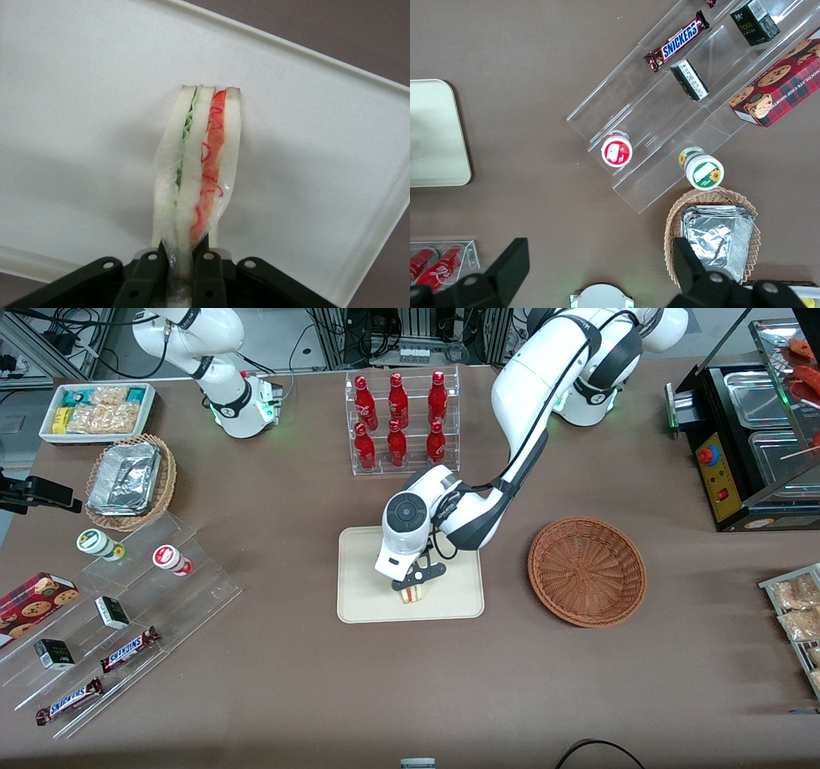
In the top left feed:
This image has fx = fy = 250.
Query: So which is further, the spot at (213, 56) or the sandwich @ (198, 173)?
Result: spot at (213, 56)
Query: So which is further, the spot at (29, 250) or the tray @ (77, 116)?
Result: spot at (29, 250)
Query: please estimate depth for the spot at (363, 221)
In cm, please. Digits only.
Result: 23.4
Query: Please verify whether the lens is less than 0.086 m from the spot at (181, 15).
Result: no
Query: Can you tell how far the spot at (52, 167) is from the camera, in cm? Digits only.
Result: 21.5
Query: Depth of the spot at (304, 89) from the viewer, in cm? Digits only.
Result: 20.0
